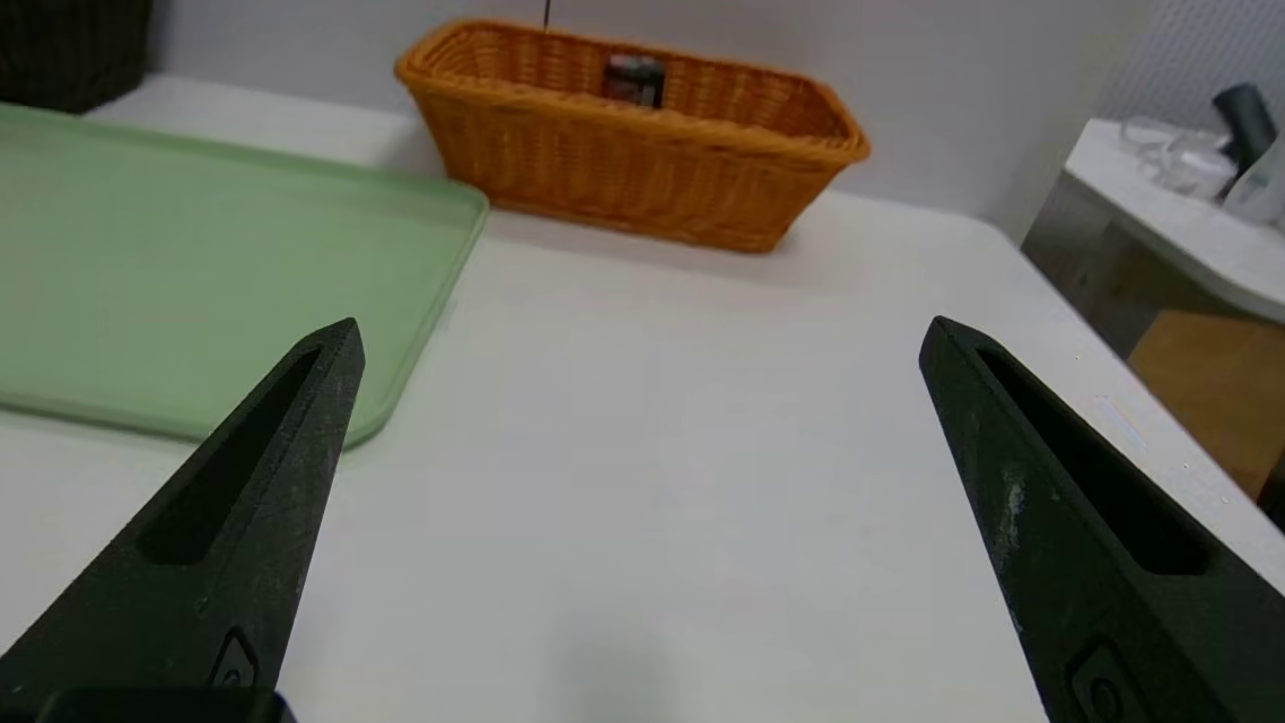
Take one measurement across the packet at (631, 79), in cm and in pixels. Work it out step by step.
True span ≈ 4.0 cm
Opposite edges: (605, 76), (664, 84)
Span in the image = sqrt((664 - 605)^2 + (84 - 76)^2) = 60 px
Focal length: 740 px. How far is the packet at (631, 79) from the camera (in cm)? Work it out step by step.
Depth = focal length * true span / span in the image = 740 * 4.0 / 60 = 49.3 cm
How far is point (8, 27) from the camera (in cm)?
45.0
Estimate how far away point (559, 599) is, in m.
0.244
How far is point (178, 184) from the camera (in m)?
0.447
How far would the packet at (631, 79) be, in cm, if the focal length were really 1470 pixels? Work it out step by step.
Depth = focal length * true span / span in the image = 1470 * 4.0 / 60 = 98.0 cm
